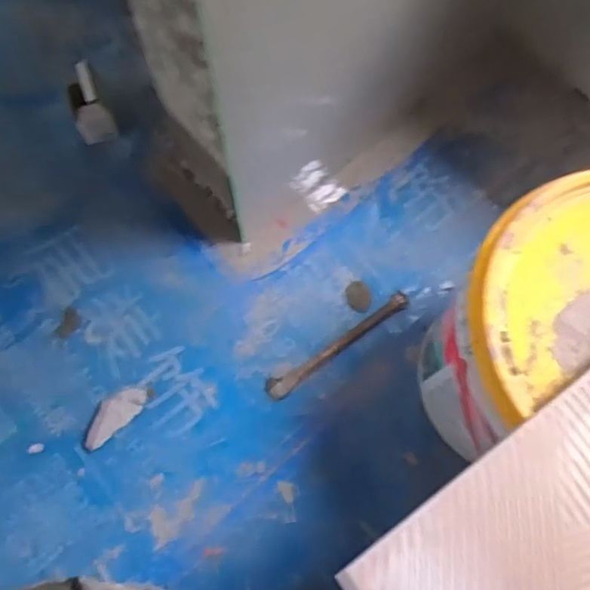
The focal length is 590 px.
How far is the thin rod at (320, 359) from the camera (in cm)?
85.9
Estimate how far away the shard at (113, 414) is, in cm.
82.4
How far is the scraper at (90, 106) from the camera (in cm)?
90.2
